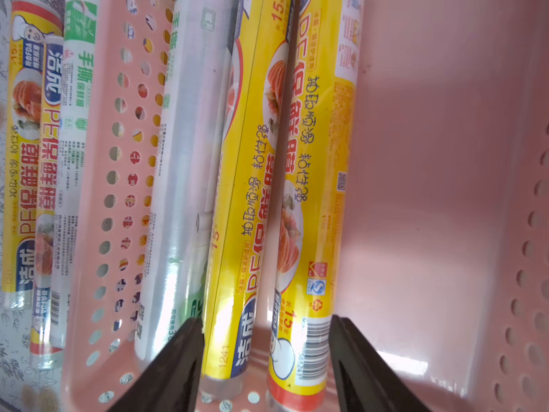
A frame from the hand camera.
gripper has to go right for the pink basket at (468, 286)? Answer yes or no. Answer: Yes.
What's the approach-axis offset to the pink basket from the fingertips? No need to be exact. Say it as you would aloud. Answer: Five centimetres.
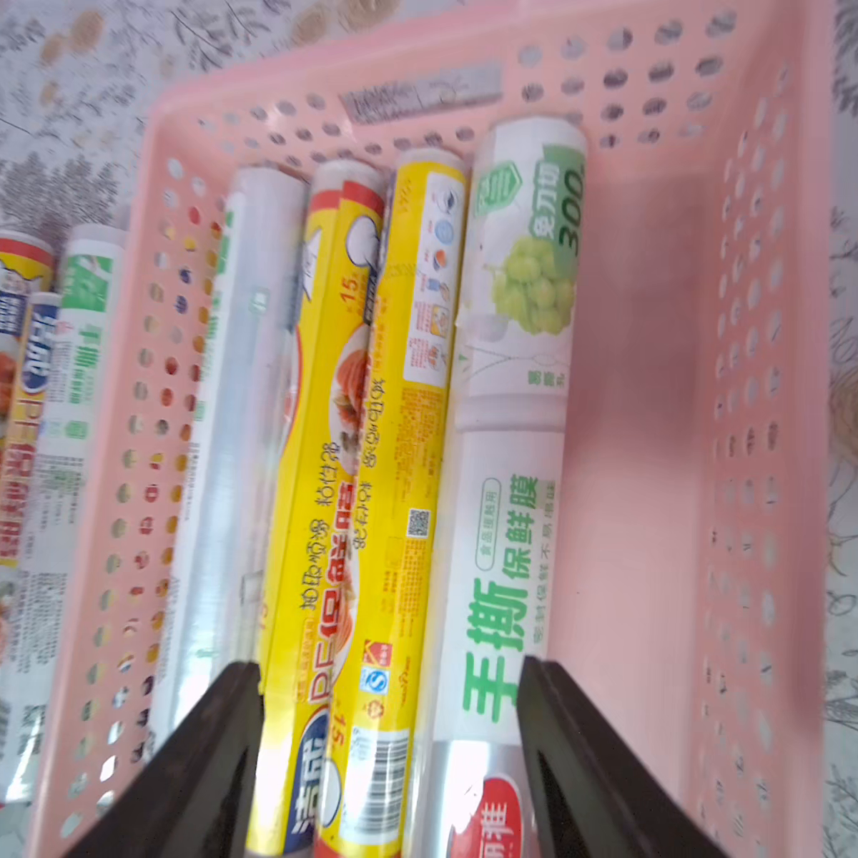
gripper has to go right for the pink basket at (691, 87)? Answer yes or no. Answer: Yes.
What's the approach-axis offset to the pink basket from the fingertips? No need to be exact. Say it as you would aloud. Answer: Fourteen centimetres.
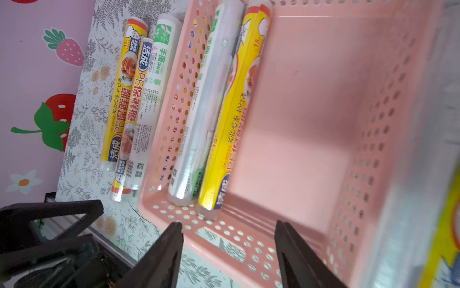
gripper has to go right for the white green-labelled roll at (165, 35)? Answer yes or no. Answer: No.
What's the approach-axis offset to the white green-labelled roll at (165, 35) from the fingertips? No need to be exact. Say it as you would aloud. Answer: Twenty-nine centimetres.
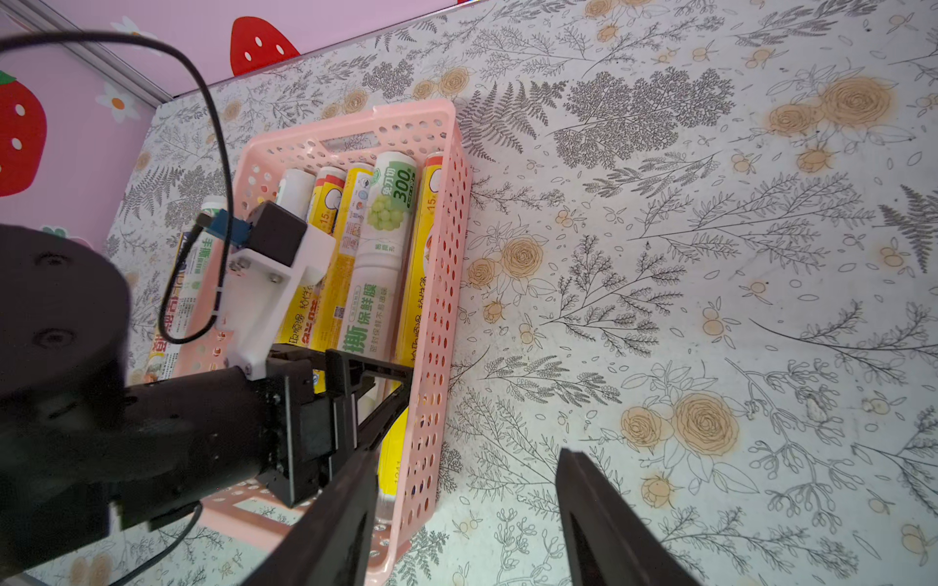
gripper has to go right for the pink basket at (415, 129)? Answer yes or no. Answer: No.
What's the approach-axis offset to the pink basket from the fingertips? No need to be exact. Say it as you would aloud. Answer: Twenty-eight centimetres.
